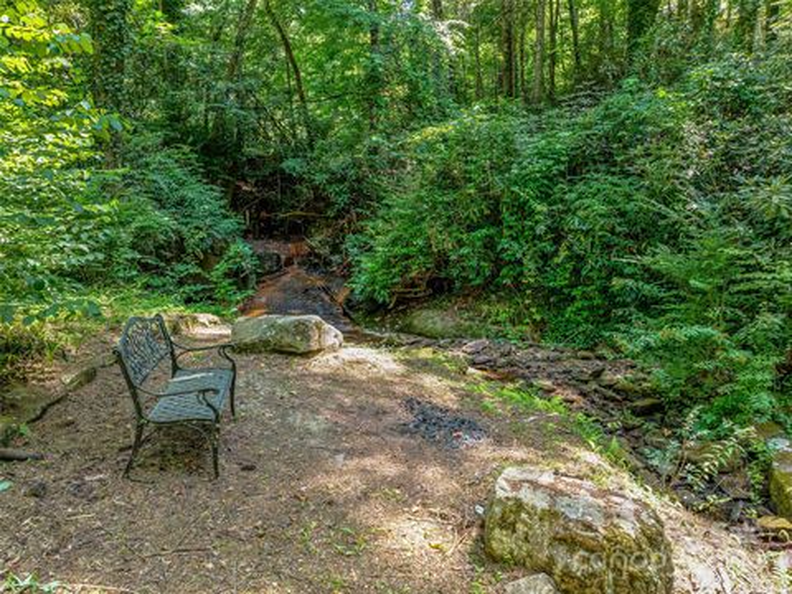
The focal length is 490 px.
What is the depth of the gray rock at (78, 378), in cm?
418.4
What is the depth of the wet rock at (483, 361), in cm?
677.0
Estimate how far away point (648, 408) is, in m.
5.48
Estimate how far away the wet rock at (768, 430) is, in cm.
463.1
